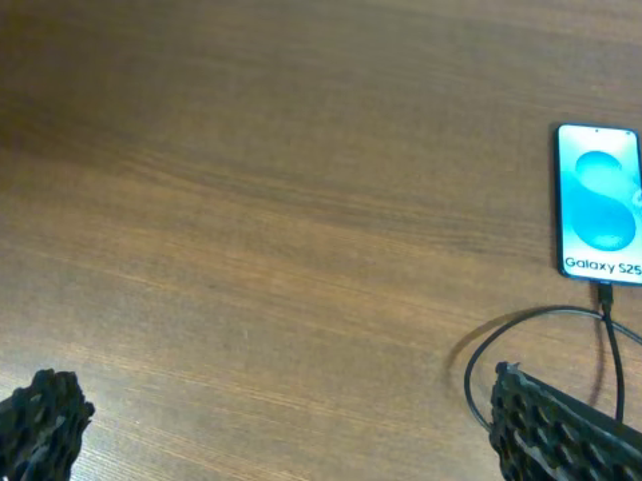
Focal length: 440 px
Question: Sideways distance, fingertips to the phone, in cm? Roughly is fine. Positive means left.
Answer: -28

